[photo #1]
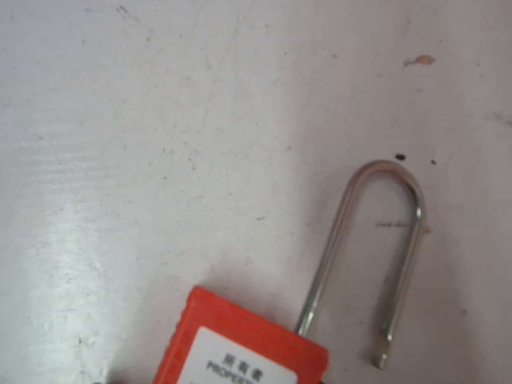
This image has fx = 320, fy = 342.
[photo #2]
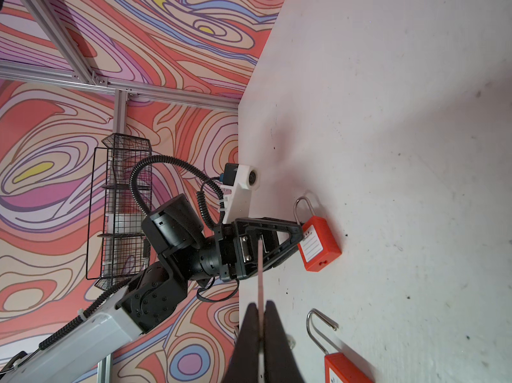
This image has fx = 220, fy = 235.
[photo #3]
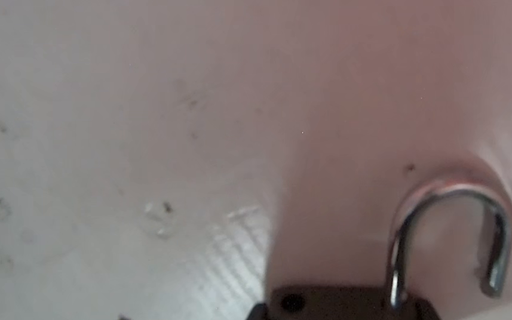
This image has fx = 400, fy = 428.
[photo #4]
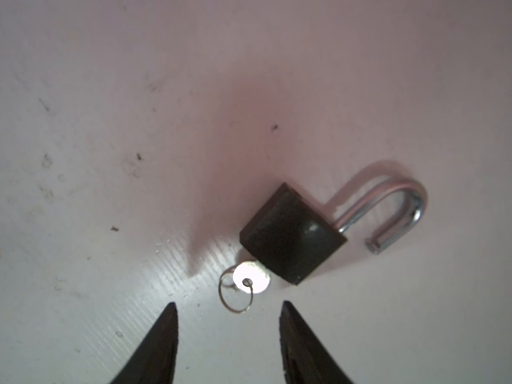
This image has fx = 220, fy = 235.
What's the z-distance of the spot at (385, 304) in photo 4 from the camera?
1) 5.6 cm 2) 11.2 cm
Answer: 2)
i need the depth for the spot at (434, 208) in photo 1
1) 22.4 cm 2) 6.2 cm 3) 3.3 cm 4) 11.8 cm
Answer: 4)
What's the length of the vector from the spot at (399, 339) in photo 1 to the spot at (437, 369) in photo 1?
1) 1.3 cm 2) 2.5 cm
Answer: 1)
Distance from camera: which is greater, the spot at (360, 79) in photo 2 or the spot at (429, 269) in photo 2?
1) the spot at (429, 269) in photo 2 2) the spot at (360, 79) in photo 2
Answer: 2)
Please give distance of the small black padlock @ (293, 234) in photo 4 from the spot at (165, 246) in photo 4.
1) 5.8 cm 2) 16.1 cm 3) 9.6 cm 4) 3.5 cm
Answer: 1)
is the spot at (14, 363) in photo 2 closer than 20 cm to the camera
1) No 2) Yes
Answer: 1)
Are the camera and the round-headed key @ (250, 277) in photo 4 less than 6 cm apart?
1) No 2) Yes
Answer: 1)
